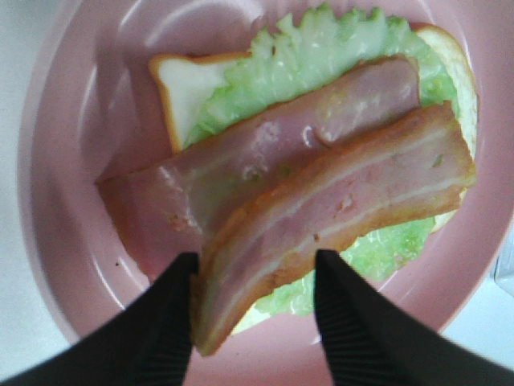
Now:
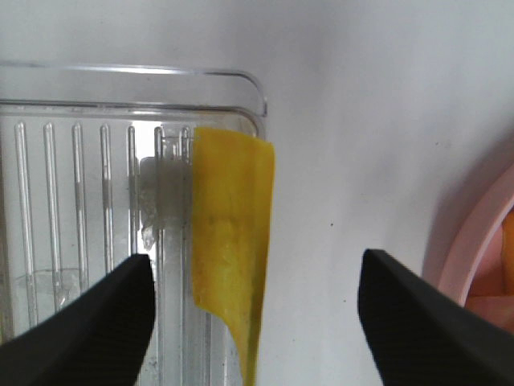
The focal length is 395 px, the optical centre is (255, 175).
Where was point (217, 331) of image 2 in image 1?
out of view
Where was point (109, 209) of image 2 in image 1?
out of view
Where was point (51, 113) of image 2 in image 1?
out of view
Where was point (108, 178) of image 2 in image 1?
out of view
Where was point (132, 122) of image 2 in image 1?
out of view
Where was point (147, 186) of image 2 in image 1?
out of view
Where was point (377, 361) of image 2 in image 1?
on the gripper
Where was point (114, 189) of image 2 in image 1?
out of view
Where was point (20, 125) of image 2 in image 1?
out of view
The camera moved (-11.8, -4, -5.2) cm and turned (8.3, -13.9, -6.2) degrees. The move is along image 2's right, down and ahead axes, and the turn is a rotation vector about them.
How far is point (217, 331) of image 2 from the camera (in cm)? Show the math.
Match in image 1: out of view, so can't triangulate
Depth ≈ 19.2 cm
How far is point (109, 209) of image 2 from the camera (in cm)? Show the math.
Match in image 1: out of view, so can't triangulate
Depth ≈ 17.7 cm
